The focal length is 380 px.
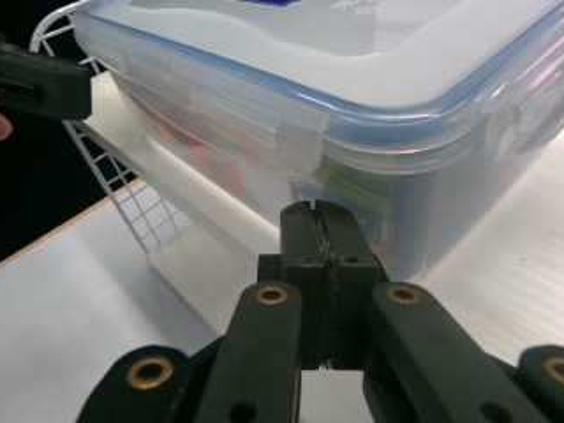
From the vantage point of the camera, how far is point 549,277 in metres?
0.33

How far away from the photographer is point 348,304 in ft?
0.26

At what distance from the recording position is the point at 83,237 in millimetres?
477

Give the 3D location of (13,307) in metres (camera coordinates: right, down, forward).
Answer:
(-0.295, 0.106, 0.416)

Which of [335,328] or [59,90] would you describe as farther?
[59,90]

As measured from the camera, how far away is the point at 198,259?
0.40 meters

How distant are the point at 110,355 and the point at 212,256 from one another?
0.431 feet

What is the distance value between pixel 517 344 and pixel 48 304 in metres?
0.45

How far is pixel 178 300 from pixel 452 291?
0.840 ft

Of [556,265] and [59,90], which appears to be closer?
[59,90]

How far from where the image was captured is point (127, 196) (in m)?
0.52

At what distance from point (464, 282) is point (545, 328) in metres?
0.07

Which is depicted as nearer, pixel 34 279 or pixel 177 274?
pixel 177 274

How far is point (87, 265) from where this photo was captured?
0.44 m

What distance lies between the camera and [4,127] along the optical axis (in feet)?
0.76

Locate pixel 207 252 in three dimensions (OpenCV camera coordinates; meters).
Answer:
(-0.079, 0.044, 0.403)

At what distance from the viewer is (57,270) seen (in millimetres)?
444

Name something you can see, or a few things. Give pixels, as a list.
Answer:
- container [365,80]
